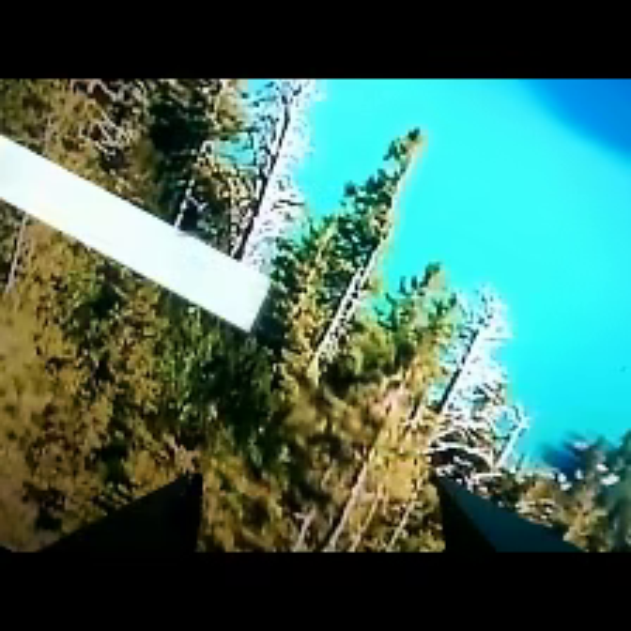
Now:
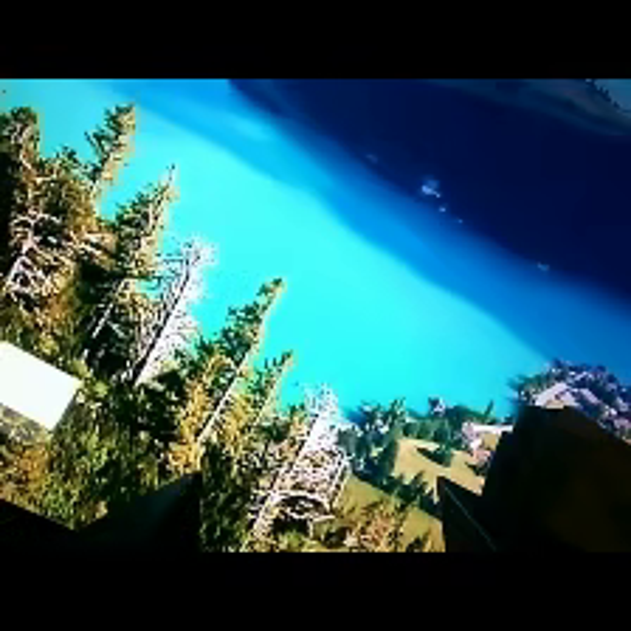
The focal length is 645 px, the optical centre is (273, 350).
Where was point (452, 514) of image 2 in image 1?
on the gripper
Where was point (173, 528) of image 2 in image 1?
on the gripper
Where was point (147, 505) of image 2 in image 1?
on the gripper
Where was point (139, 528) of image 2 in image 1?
on the gripper
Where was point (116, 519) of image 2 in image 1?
on the gripper
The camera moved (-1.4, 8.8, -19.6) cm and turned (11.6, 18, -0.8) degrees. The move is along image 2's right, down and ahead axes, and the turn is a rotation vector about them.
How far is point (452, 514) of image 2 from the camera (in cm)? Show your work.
Match in image 1: it moves with the camera, so can't triangulate
Depth ≈ 17.8 cm
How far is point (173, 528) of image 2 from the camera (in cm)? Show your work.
Match in image 1: it moves with the camera, so can't triangulate
Depth ≈ 16.9 cm
